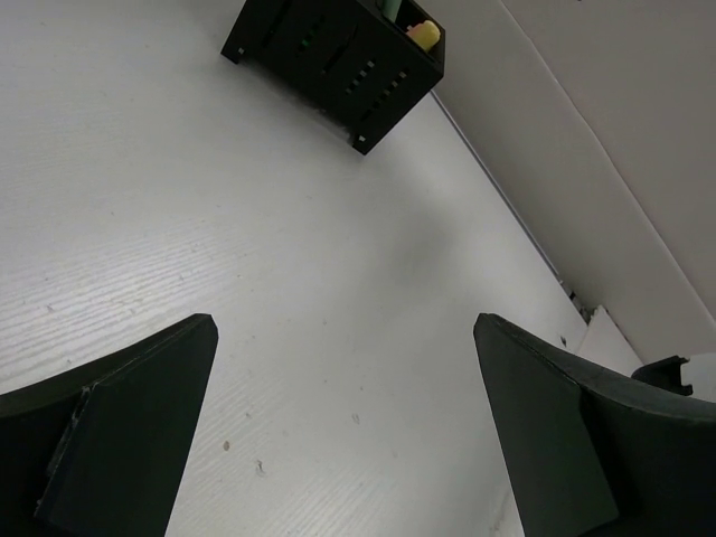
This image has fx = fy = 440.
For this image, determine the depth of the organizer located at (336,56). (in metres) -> Approximately 0.428 metres.
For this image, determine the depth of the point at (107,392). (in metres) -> Approximately 0.087 metres.
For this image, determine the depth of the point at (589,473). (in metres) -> Approximately 0.077 metres.
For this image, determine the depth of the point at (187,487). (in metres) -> Approximately 0.259 metres.
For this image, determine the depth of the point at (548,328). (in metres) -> Approximately 0.601 metres.
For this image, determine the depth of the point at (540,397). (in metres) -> Approximately 0.097 metres.
